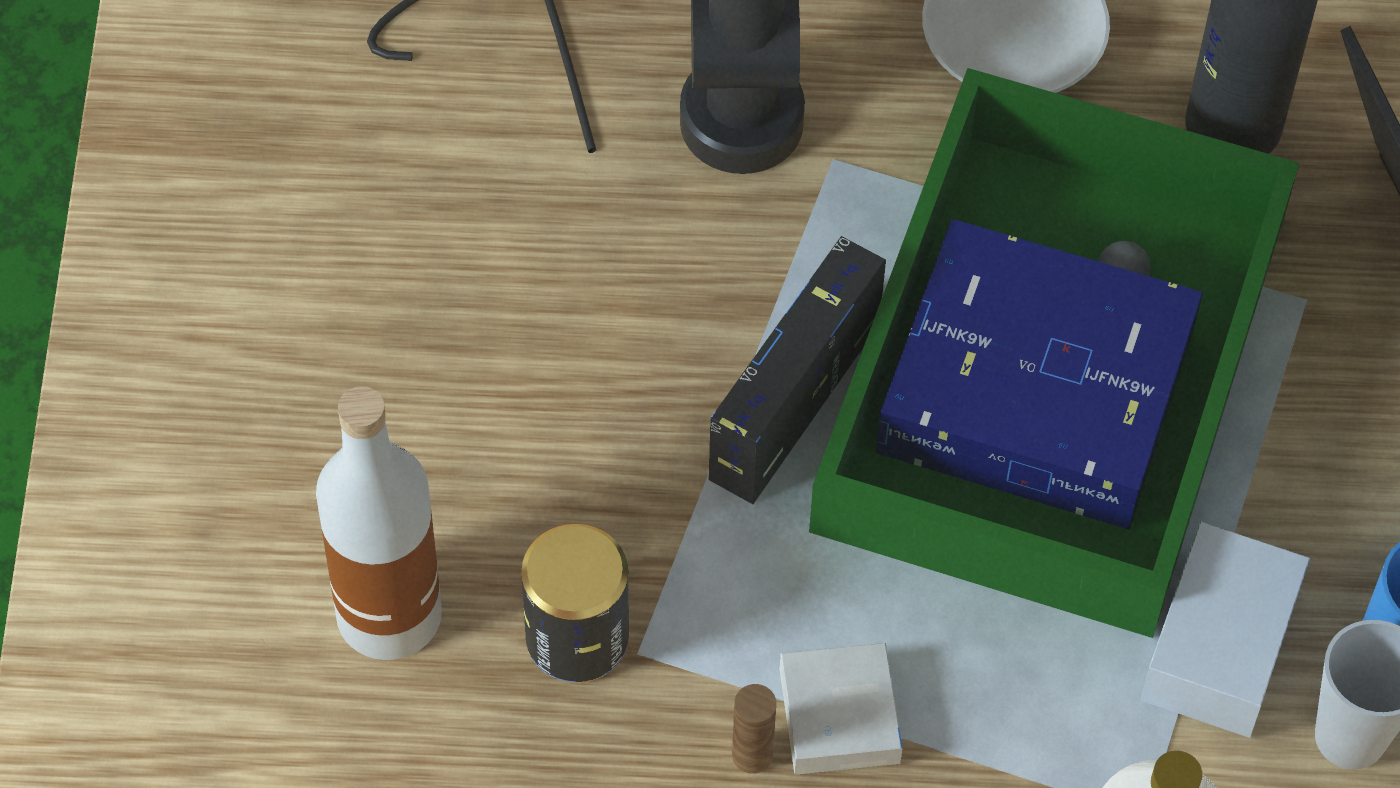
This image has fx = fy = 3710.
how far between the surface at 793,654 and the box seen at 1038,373 0.28 m
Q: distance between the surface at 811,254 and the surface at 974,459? 0.23 m
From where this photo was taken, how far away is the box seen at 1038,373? 2.70 m
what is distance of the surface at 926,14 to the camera 2.90 m
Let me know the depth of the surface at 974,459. 2.69 m
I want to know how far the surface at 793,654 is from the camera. 2.62 m
